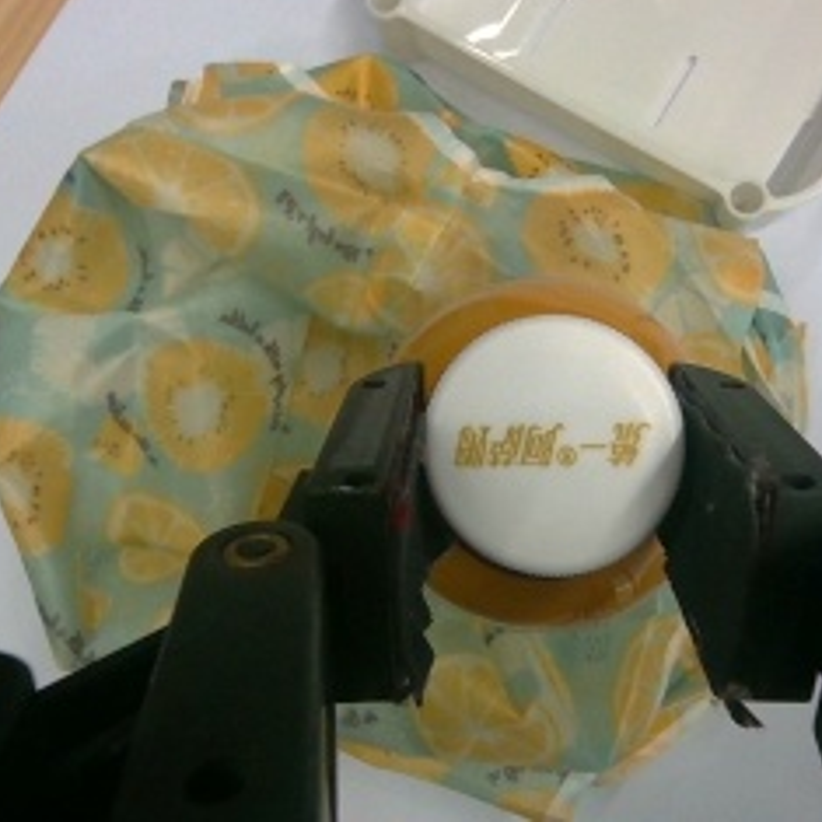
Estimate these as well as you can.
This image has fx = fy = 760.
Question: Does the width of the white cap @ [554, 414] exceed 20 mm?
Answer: Yes

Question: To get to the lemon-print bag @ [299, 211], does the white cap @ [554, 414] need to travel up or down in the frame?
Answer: up

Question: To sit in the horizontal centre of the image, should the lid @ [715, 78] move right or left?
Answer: left

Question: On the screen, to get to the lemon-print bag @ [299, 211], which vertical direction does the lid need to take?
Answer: down

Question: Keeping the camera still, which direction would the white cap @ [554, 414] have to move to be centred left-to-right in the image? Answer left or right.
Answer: left

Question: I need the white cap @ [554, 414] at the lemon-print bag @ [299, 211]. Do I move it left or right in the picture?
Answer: left

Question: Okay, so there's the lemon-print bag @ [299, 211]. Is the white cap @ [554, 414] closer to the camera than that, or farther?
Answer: closer

